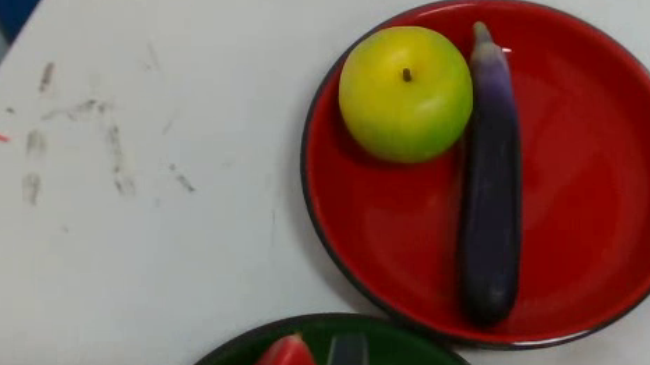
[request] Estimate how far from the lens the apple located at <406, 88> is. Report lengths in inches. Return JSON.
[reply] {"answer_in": 19.4}
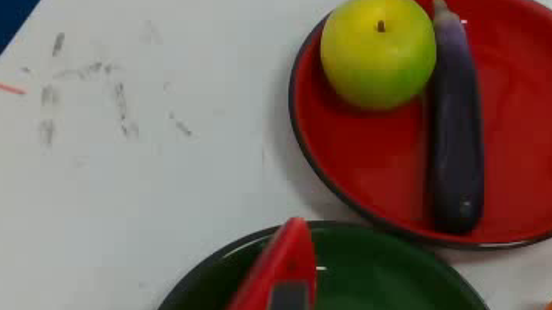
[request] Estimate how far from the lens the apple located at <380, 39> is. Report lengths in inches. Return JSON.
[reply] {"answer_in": 25.0}
